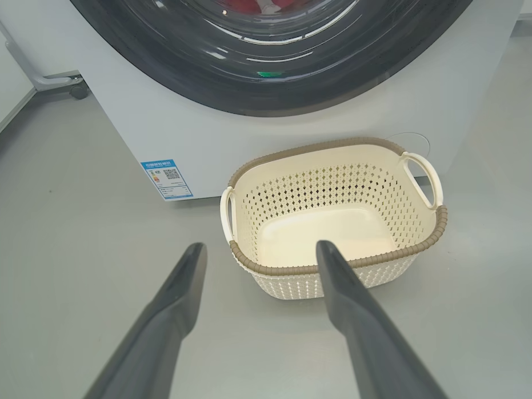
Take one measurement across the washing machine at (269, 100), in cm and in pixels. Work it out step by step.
Physical size ≈ 57.0 cm
Edges: (98, 100), (482, 100)
Size in pixels = 482 - 98 = 384 px
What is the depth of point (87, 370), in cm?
40.7
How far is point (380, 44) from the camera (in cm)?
31.0
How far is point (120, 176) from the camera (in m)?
0.682
